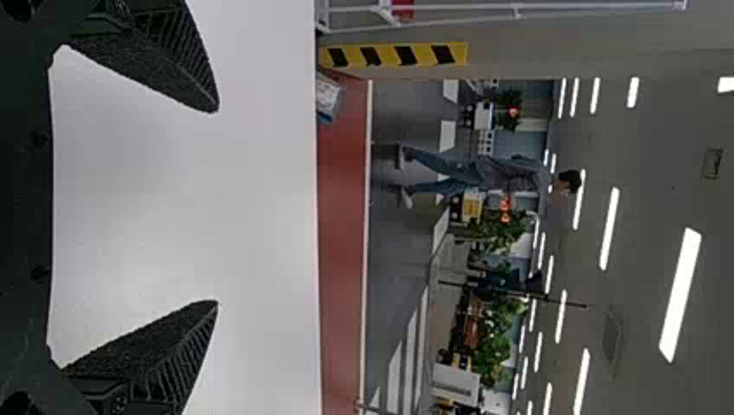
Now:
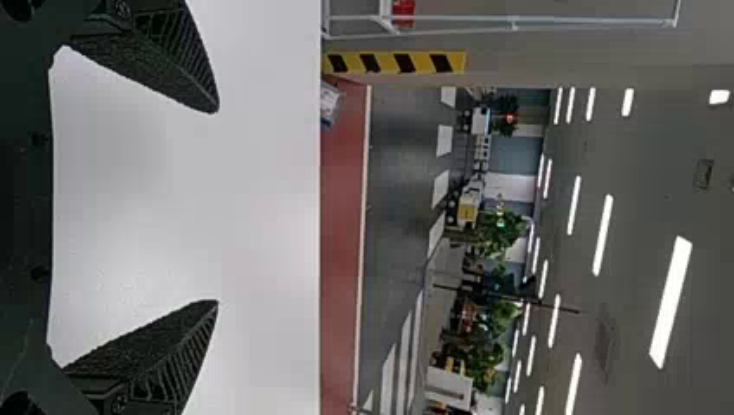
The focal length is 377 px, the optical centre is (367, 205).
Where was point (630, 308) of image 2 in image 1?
[639, 302]
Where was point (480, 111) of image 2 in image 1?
[483, 106]
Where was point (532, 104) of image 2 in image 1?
[535, 97]
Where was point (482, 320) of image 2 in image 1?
[488, 316]
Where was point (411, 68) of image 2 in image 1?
[412, 60]
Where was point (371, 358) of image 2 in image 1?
[377, 355]
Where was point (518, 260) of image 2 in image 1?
[523, 255]
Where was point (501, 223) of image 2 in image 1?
[505, 219]
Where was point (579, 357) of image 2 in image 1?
[586, 352]
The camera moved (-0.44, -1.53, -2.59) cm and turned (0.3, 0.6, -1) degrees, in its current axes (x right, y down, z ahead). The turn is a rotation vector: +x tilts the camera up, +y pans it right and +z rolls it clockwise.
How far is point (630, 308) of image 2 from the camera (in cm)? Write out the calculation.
Match in image 1: (639, 302)
Lens distortion: small
Corrected for the turn = (639, 302) rotated by (-0.3, -0.6, 1) degrees = (632, 308)
Shift in x = 632 - 630 = 2 px, too small to triangulate
Depth by eye ≈ 442.4 cm
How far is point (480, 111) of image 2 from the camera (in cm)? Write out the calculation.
Match in image 1: (483, 106)
Lens distortion: small
Corrected for the turn = (483, 106) rotated by (-0.3, -0.6, 1) degrees = (480, 110)
Shift in y = 110 - 111 = -1 px, too small to triangulate
Depth by eye ≈ 988.4 cm
